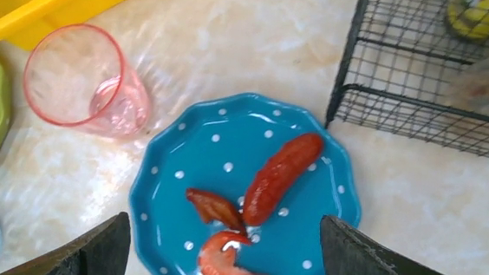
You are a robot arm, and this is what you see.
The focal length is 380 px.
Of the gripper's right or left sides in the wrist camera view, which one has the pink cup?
left
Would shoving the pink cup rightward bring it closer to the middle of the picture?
yes
